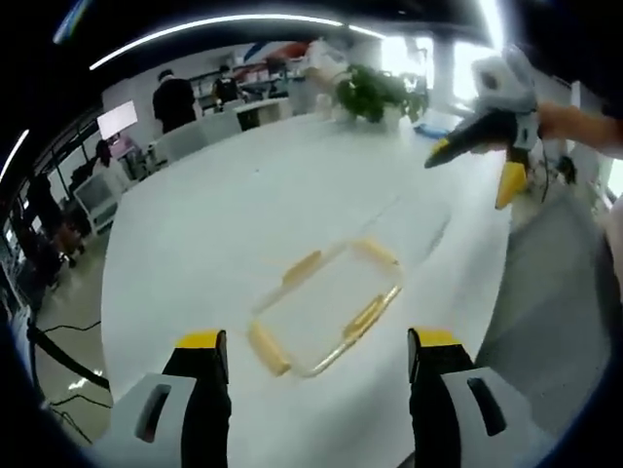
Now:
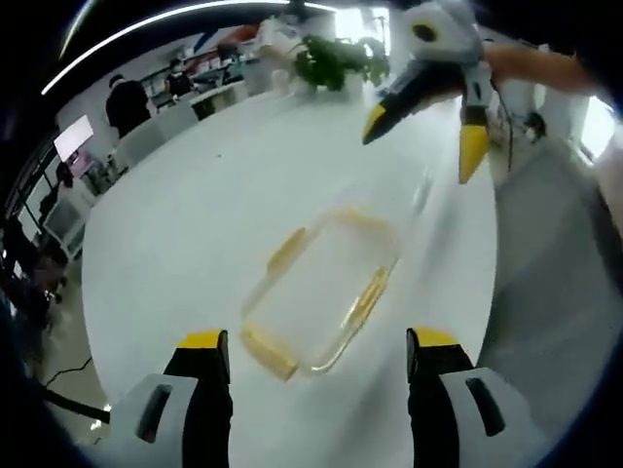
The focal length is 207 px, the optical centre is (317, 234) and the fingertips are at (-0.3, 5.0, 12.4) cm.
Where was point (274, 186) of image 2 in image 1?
[302, 208]
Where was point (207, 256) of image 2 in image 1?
[230, 260]
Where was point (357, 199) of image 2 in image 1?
[375, 232]
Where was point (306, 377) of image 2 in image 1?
[296, 376]
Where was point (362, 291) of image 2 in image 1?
[360, 311]
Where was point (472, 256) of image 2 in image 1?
[472, 298]
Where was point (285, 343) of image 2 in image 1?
[283, 344]
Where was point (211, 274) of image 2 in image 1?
[231, 276]
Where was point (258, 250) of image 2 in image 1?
[277, 261]
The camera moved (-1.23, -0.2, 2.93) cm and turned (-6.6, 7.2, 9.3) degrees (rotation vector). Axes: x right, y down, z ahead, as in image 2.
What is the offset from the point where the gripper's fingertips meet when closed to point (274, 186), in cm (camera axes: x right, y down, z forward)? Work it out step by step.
Same point in image 1: (302, 208)
Lens distortion: small
With the camera's turn undone = (302, 208) rotated by (6.6, -7.2, -9.3) degrees = (269, 188)
Parallax in x = 269 - 274 = -5 px, too small to triangulate
Depth by eye ≈ 33.0 cm
Right of the camera ≈ -7.2 cm
Down from the camera ≈ -7.8 cm
From the fingertips = (right, down, depth) - fingertips = (-7.2, -7.8, 33.0) - (-0.3, 5.0, 12.4) = (-6.9, -12.8, 20.6) cm
Is that point where the fingertips would close? no
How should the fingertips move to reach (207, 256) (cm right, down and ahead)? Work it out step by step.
Same point in image 1: (230, 260)
Lens distortion: small
With the camera's turn undone = (230, 260) rotated by (6.6, -7.2, -9.3) degrees = (203, 254)
Parallax in x = 203 - 207 = -4 px, too small to triangulate
Depth by eye ≈ 25.0 cm
Right of the camera ≈ -14.8 cm
Down from the camera ≈ 3.0 cm
From the fingertips = (right, down, depth) - fingertips = (-14.8, 3.0, 25.0) - (-0.3, 5.0, 12.4) = (-14.5, -2.0, 12.6) cm
Is that point where the fingertips would close? no
